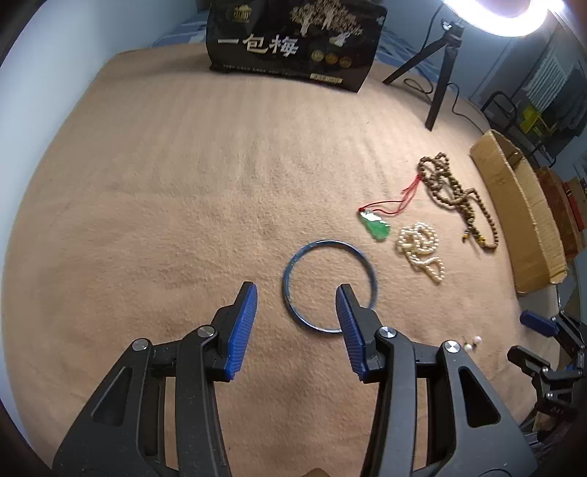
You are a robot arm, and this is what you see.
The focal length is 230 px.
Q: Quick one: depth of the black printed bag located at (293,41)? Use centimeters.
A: approximately 22.4 cm
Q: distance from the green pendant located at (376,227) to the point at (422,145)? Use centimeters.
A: approximately 17.0 cm
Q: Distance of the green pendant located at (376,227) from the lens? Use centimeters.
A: approximately 18.4 cm
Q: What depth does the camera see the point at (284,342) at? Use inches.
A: approximately 5.4 in
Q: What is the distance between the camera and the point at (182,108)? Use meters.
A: approximately 0.210 m
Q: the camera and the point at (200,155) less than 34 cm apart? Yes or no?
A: yes
